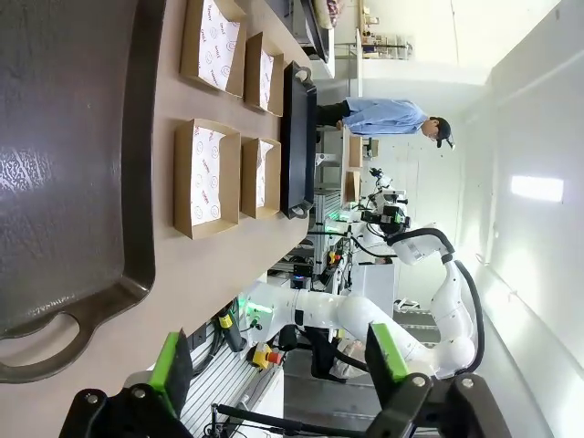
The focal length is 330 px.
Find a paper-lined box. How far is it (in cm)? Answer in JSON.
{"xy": [225, 155], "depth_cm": 48.8}
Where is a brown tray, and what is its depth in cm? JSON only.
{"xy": [79, 61], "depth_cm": 22.1}
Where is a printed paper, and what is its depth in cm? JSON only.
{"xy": [220, 32], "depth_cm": 42.7}
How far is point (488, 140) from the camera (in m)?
3.795
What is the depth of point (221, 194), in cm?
49.6
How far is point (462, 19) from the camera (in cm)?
348.9
